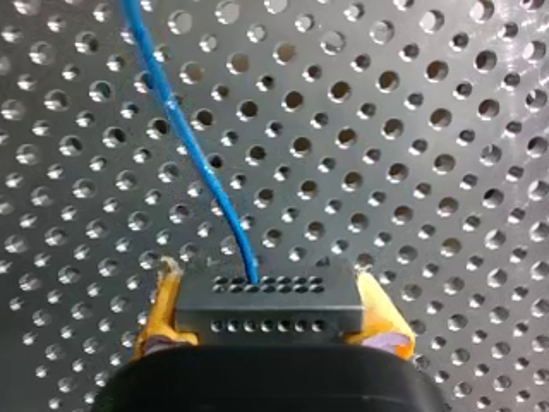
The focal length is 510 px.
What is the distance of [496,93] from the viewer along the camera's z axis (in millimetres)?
223

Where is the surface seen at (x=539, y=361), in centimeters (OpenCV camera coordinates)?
(13.3, 7.8, 26.3)

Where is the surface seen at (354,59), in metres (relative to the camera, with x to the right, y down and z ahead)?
(0.033, -0.061, 0.219)

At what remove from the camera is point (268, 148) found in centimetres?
23.0

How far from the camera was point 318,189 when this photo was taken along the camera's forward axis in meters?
0.236

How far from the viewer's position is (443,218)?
240 mm

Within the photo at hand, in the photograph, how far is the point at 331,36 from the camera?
0.714 ft

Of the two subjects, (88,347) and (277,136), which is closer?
(277,136)

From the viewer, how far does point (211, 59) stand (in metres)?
0.219

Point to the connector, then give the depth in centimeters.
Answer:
[268,308], 12.0 centimeters

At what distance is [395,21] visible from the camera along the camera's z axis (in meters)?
0.215

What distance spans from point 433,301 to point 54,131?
19.4 centimetres

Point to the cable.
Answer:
(189,139)

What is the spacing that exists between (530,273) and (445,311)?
1.70 inches

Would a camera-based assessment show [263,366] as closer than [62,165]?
Yes

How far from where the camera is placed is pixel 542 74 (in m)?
0.221

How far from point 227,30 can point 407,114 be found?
84 millimetres

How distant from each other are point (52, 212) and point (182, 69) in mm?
90

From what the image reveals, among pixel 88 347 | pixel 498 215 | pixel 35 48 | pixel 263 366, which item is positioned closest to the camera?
pixel 263 366
